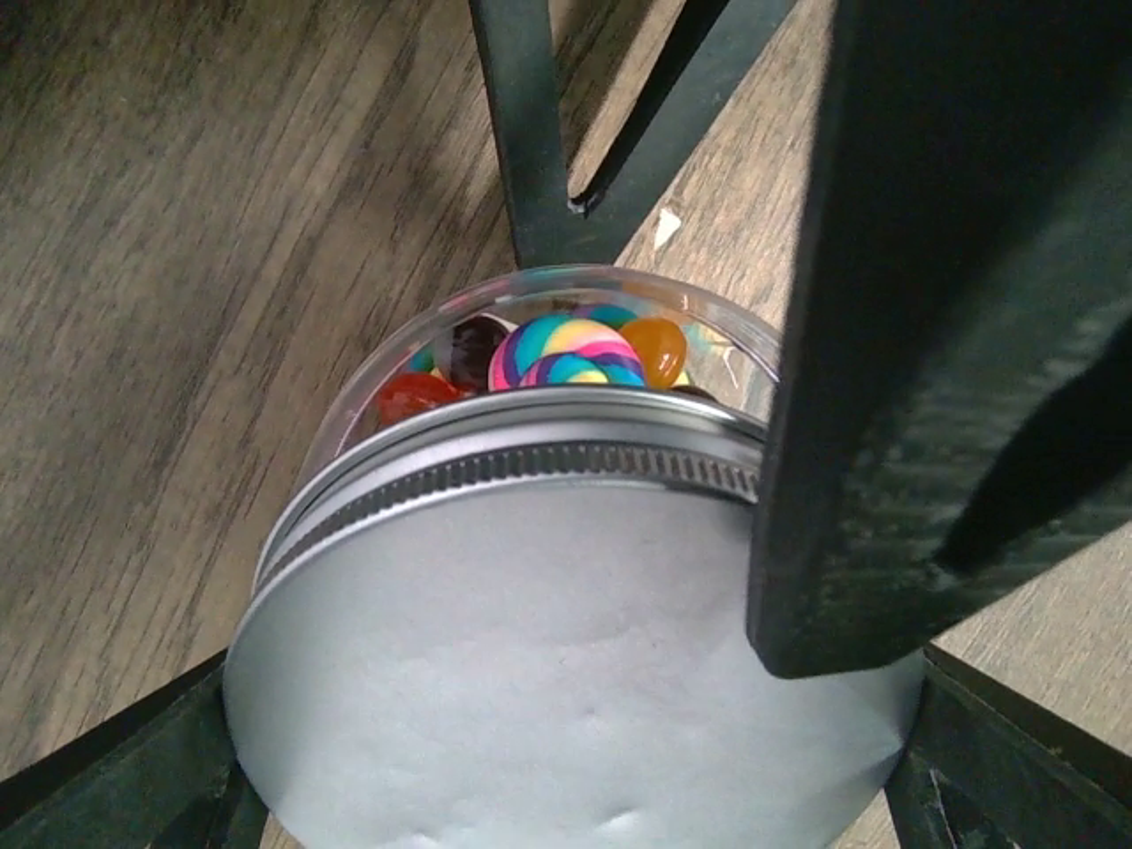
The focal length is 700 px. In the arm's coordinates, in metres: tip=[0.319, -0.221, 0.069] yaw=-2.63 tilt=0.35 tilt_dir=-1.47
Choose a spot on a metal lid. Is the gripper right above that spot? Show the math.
Metal lid: pixel (492, 653)
Spot straight below the gripper: (577, 683)
Gap right in the picture ≈ -0.012 m
Gap up in the picture ≈ 0.016 m
Picture right, in the arm's axes = (cos(yaw), sin(yaw)) = (cos(-2.63), sin(-2.63)) = (-0.872, -0.490)
Picture up, in the arm's axes = (-sin(yaw), cos(yaw)) = (0.490, -0.872)
Move = gap right * picture right + gap up * picture up = -0.012 * (-0.872, -0.490) + 0.016 * (0.490, -0.872) = (0.018, -0.008) m
Goal = tip + move = (0.319, -0.221) + (0.018, -0.008) = (0.337, -0.229) m
Distance to move = sqrt(0.018^2 + (-0.008)^2) = 0.01970 m
Lined up (within 0.02 m)? 0.01970 < 0.02, so yes
